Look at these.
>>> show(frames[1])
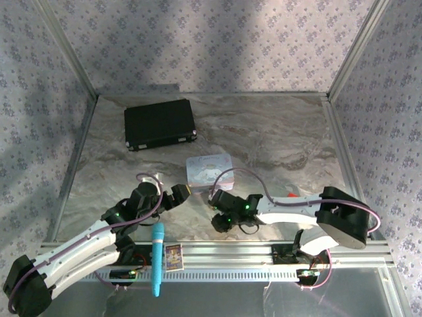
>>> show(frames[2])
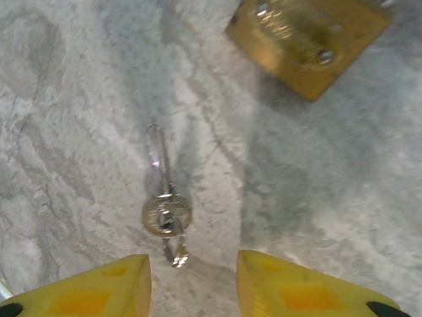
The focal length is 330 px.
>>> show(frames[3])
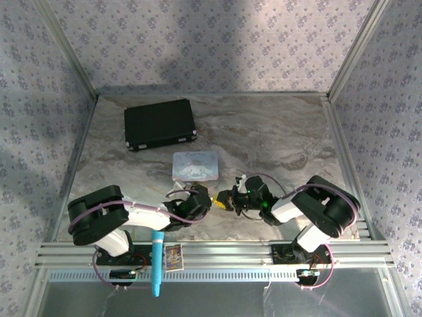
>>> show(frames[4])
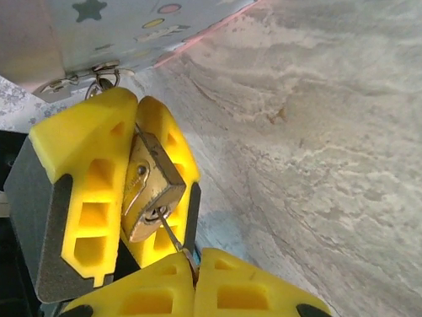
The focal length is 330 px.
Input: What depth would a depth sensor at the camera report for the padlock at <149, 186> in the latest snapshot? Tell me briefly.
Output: It's roughly 10.5 centimetres from the lens.
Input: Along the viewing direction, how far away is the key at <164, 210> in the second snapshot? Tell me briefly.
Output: Estimated at 10.2 centimetres.
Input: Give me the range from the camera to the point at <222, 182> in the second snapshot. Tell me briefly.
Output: Somewhere near 9.9 centimetres.
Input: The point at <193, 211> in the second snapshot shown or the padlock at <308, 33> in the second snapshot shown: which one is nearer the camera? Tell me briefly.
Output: Closer: the padlock at <308, 33> in the second snapshot shown
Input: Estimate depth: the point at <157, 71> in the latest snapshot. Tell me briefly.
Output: The camera is 22.7 centimetres from the point at <157, 71> in the latest snapshot.
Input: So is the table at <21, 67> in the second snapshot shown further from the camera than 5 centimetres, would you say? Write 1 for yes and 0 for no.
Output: 1
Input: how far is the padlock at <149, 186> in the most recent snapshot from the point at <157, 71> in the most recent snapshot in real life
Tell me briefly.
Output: I get 14.1 centimetres.
